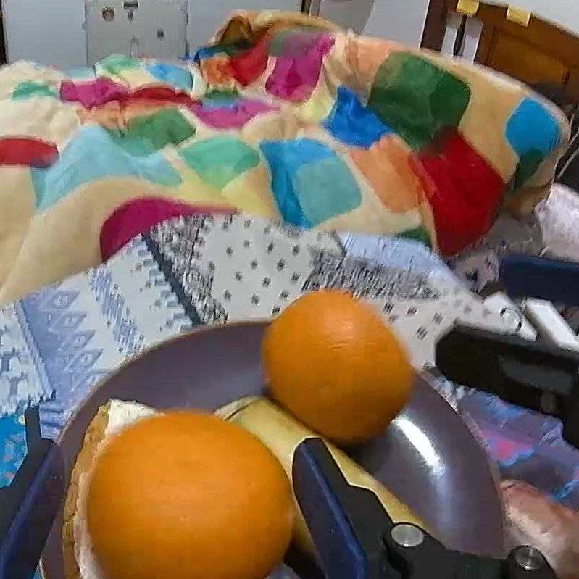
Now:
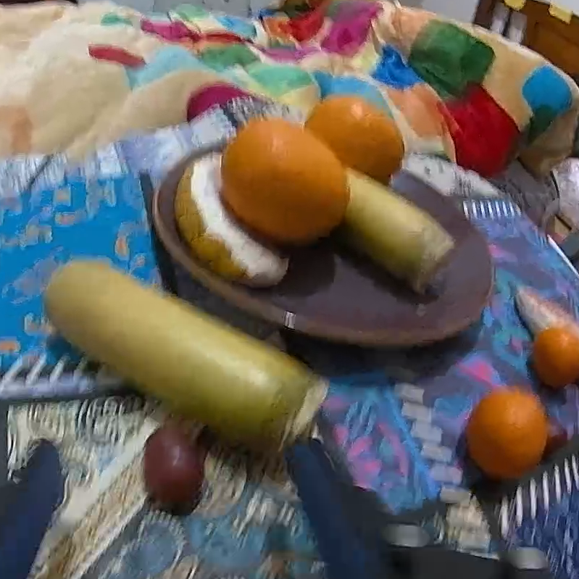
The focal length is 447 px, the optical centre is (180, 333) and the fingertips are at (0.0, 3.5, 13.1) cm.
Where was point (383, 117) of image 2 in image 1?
[370, 331]
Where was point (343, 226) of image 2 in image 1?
[294, 544]
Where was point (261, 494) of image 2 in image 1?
out of view
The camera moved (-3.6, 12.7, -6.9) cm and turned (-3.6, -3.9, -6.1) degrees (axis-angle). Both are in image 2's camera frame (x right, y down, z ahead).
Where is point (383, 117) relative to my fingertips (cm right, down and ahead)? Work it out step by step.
In image 1: (370, 331)
Lens distortion: too large to triangulate
Depth by eye ≈ 22.7 cm
Right of the camera ≈ 12.3 cm
Down from the camera ≈ -13.0 cm
From the fingertips = (right, down, depth) − fingertips = (12.3, -13.0, 22.7) − (0.0, 3.5, 13.1) = (12.3, -16.5, 9.6) cm
Between the fingers? no
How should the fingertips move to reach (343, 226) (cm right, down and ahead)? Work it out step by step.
In image 1: (294, 544)
Lens distortion: too large to triangulate
Depth by eye ≈ 21.5 cm
Right of the camera ≈ 8.4 cm
Down from the camera ≈ -5.5 cm
From the fingertips = (right, down, depth) − fingertips = (8.4, -5.5, 21.5) − (0.0, 3.5, 13.1) = (8.4, -9.0, 8.4) cm
Between the fingers? no
